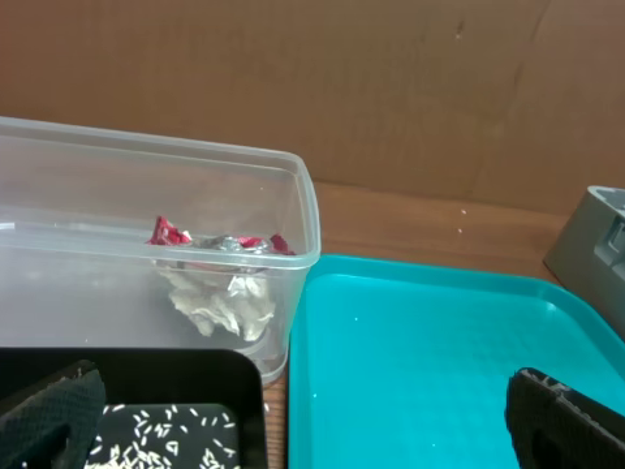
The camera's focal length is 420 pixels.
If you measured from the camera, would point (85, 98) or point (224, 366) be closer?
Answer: It's point (224, 366).
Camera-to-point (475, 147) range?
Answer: About 0.613 metres.
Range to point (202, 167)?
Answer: The camera is 0.395 metres from point (202, 167).
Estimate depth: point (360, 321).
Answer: Estimated at 0.370 metres.
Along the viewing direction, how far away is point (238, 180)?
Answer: Close to 0.404 metres.
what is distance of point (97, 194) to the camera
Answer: It's roughly 0.401 metres from the lens.
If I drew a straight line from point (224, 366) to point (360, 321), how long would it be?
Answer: I'd say 0.148 metres.
